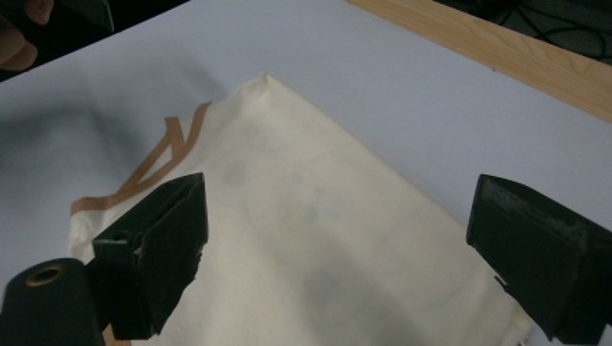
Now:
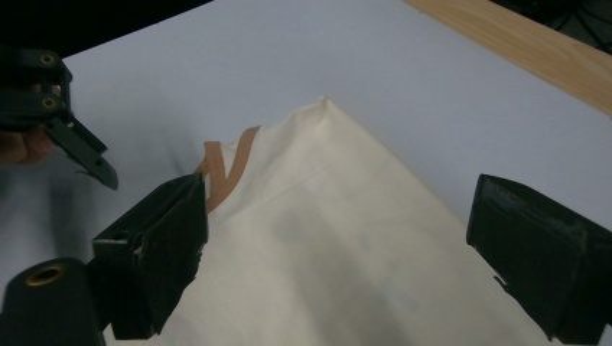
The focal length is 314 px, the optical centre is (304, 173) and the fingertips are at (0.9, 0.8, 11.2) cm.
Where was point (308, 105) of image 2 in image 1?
[251, 81]
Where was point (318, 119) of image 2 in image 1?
[260, 91]
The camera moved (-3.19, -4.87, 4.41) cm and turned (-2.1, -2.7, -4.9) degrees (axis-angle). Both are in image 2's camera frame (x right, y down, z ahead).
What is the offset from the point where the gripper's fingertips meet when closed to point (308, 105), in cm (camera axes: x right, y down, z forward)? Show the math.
Match in image 1: (251, 81)
Lens distortion: small
Without the rotation = (251, 81) rotated by (2.1, 2.7, 4.9) degrees = (274, 65)
Parallax in y = 65 - 105 = -40 px
Pixels from centre = 65 - 173 = -108 px
Depth = (focal length * move down - pixels from centre * move ahead) / parallax = (314 * (-4.87) - (-108) * 4.41) / (-40) = (-1529.18 - (-476.28)) / (-40) = -1052.9 / (-40) = 26.3 cm
Right of the camera = (x - centre x) * depth / focal length = (308 - 304) * 26.3 / 314 = 0.3 cm
Down from the camera = (y - centre y) * depth / focal length = (105 - 173) * 26.3 / 314 = -5.7 cm
Offset = (right, down, depth) - fingertips = (0.3, -5.7, 26.3) - (0.9, 0.8, 11.2) = (-0.6, -6.5, 15.1) cm
If I closed now, would that point be between the fingertips? no
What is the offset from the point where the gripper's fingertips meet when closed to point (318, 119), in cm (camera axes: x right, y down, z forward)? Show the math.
Match in image 1: (260, 91)
Lens distortion: small
Without the rotation = (260, 91) rotated by (2.1, 2.7, 4.9) degrees = (282, 76)
Parallax in y = 76 - 119 = -43 px
Pixels from centre = 76 - 173 = -97 px
Depth = (focal length * move down - pixels from centre * move ahead) / parallax = (314 * (-4.87) - (-97) * 4.41) / (-43) = (-1529.18 - (-427.77)) / (-43) = -1101.41 / (-43) = 25.6 cm
Right of the camera = (x - centre x) * depth / focal length = (318 - 304) * 25.6 / 314 = 1.1 cm
Down from the camera = (y - centre y) * depth / focal length = (119 - 173) * 25.6 / 314 = -4.4 cm
Offset = (right, down, depth) - fingertips = (1.1, -4.4, 25.6) - (0.9, 0.8, 11.2) = (0.2, -5.2, 14.4) cm
If I closed now, would that point be between the fingertips? no
